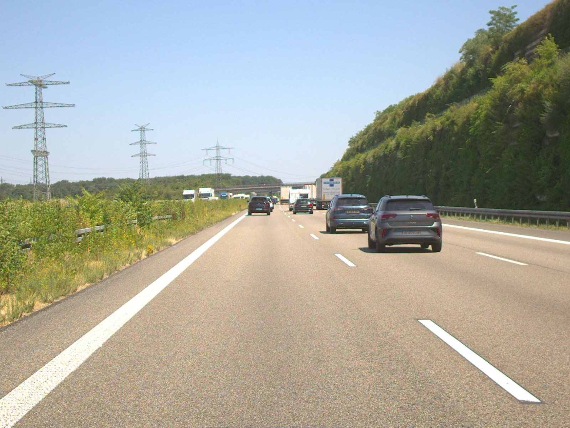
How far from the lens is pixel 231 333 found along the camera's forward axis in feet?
44.8

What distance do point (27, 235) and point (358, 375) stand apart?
38.0ft

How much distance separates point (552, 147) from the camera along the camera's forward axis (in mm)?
73241

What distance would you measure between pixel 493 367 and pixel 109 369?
3.42 metres

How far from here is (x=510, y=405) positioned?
895cm

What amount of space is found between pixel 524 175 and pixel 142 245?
48292 millimetres

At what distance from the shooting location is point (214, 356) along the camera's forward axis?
1162cm

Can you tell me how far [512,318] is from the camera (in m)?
15.2

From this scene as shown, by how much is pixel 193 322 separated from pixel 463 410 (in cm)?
649

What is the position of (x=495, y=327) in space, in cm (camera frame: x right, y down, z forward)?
(246, 131, 1426)

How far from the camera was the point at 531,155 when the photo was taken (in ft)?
253

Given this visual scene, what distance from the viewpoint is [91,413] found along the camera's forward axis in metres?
8.49

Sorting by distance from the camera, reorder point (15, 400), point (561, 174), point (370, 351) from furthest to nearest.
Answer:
point (561, 174), point (370, 351), point (15, 400)

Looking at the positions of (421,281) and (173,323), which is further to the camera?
(421,281)

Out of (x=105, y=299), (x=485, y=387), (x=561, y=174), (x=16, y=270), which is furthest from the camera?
(x=561, y=174)

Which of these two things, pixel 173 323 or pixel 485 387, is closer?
pixel 485 387

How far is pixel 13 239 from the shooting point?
19951 millimetres

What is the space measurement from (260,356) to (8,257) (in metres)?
8.79

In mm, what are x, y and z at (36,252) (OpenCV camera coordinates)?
(-4374, 677, 21439)

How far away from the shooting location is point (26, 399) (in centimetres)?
914

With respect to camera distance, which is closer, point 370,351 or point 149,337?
point 370,351

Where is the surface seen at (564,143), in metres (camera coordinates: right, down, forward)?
(16.25, -4.07, 70.96)

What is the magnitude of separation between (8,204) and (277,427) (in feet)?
46.3
